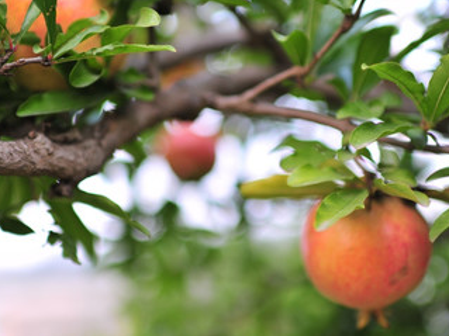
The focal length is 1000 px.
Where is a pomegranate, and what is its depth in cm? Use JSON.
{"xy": [368, 256], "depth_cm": 63.7}
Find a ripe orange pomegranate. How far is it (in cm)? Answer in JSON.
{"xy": [65, 16], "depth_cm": 63.0}
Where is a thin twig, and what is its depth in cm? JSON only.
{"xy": [346, 125], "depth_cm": 65.4}
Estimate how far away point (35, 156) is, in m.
0.586
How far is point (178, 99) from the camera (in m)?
0.736
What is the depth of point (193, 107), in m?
0.737
